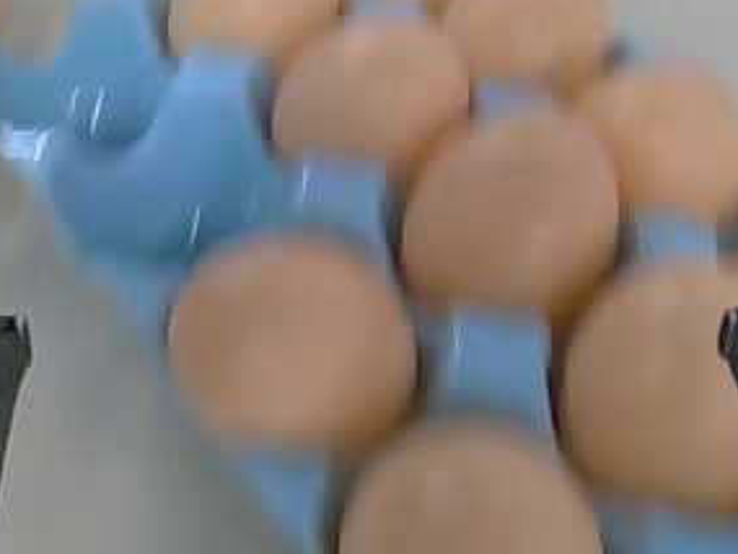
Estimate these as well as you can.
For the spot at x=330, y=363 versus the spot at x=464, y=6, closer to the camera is the spot at x=330, y=363.
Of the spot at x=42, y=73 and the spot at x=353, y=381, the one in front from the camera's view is the spot at x=353, y=381.
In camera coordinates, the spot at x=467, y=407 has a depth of 16.5 cm.
